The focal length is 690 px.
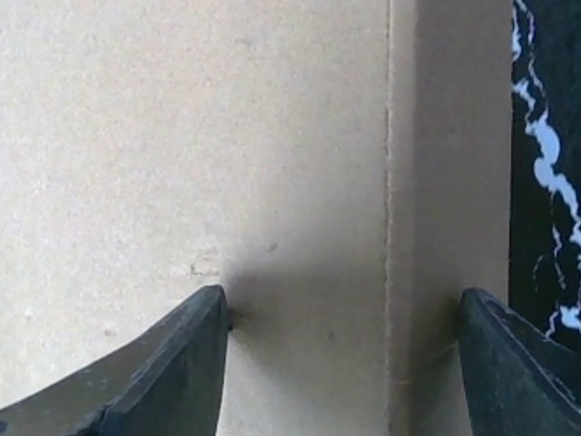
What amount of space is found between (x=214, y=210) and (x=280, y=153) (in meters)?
0.021

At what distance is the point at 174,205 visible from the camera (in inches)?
6.13

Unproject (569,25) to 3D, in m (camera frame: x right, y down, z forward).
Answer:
(0.068, -0.047, 0.162)

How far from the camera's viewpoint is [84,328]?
0.579ft

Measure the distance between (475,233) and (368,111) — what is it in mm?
41

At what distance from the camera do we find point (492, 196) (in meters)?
0.158

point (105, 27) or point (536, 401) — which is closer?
point (536, 401)

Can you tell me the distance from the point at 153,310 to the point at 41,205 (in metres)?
0.046

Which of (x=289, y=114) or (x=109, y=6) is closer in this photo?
(x=289, y=114)

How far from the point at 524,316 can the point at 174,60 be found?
0.107 m

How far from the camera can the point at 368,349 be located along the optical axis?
13.0 centimetres

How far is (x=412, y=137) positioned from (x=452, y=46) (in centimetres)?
2.5

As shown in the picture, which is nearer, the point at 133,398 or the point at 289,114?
the point at 133,398

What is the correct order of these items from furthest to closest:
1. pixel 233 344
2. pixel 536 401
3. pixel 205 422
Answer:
pixel 233 344 > pixel 205 422 > pixel 536 401

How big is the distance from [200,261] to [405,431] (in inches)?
2.24

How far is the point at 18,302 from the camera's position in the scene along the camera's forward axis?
19.2cm

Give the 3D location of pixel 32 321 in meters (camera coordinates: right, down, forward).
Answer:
(-0.068, 0.028, 0.189)

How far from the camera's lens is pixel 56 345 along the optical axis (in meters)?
0.184

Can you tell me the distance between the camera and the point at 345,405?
134mm

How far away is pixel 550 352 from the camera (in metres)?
0.101

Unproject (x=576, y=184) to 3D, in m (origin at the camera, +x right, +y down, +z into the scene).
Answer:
(0.071, -0.008, 0.163)

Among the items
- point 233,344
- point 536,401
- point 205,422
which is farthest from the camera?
point 233,344

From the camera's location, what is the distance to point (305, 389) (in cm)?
13.9
